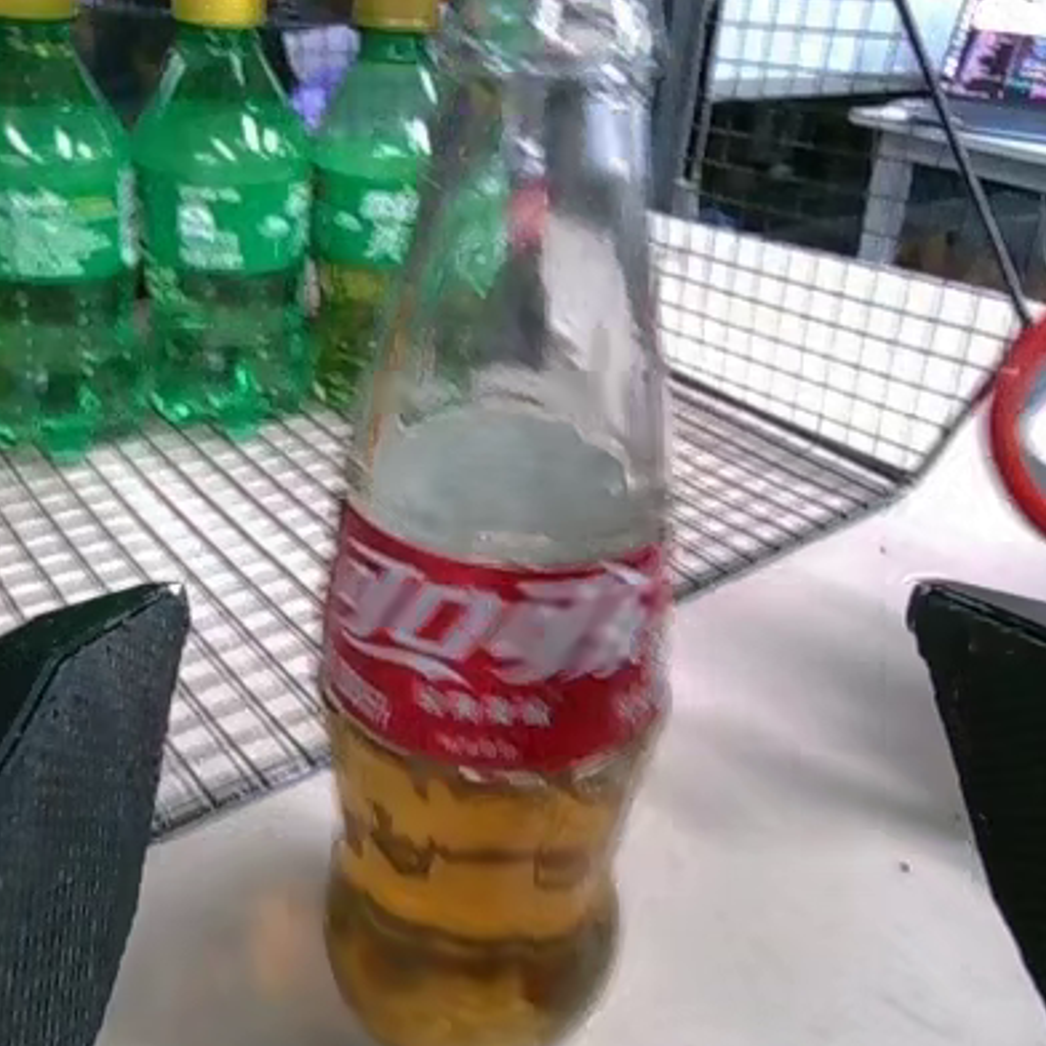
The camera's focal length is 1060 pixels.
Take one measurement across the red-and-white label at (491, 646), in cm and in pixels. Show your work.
Physical span: about 5.2 cm
Edges: (326, 625), (662, 669)
Span in the image = sqrt((662 - 326)^2 + (669 - 625)^2) = 339 px
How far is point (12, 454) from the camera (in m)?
0.39
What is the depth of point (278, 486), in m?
0.38
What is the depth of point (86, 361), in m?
0.37
